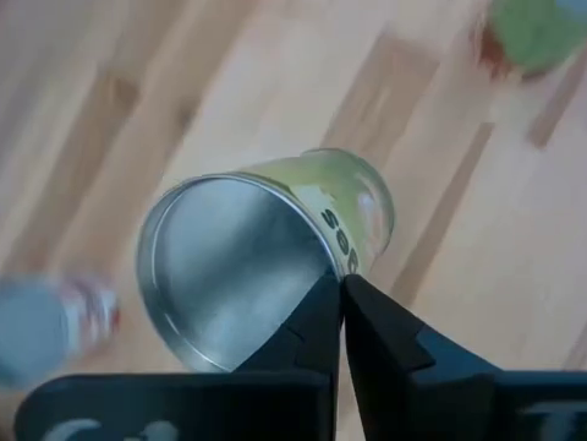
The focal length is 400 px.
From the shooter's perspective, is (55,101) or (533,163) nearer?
(533,163)

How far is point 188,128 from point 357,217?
0.624 ft

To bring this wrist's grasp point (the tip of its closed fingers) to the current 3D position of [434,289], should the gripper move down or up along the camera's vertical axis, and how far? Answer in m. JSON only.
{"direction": "down", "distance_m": 0.027}

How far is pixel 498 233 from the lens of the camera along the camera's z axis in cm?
26.4

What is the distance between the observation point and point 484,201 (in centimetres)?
26.6

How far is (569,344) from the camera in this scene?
257 millimetres

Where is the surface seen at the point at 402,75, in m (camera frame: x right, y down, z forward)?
(0.076, -0.101, 0.274)

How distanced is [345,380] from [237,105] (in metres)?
0.20

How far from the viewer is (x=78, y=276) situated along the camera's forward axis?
288 mm

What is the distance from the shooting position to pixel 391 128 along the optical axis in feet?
0.90

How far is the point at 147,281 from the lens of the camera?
0.398 feet

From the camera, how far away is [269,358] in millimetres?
62

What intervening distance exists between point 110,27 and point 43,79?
0.06 metres

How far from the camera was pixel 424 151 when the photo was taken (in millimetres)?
271

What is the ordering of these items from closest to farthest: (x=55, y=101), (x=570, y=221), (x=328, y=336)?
(x=328, y=336), (x=570, y=221), (x=55, y=101)

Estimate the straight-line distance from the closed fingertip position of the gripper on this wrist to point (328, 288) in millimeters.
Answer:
15

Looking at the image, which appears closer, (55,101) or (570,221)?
(570,221)

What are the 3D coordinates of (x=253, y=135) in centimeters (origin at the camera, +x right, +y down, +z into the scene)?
(-2.8, -6.0, 28.2)

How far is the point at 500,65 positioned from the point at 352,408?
255 mm

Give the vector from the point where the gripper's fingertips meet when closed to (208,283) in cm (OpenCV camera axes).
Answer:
(-4.0, 0.0, 1.8)

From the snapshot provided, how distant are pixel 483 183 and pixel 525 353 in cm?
11.7

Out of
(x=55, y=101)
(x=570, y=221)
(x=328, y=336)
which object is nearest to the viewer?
(x=328, y=336)

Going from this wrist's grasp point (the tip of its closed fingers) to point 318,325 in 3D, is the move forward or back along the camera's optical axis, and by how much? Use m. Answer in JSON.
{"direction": "back", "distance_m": 0.035}

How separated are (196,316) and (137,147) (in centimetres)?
20.0

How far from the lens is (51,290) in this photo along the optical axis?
23.5cm

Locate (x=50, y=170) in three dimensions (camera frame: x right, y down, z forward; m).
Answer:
(-0.178, -0.036, 0.294)

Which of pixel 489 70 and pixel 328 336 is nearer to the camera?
pixel 328 336
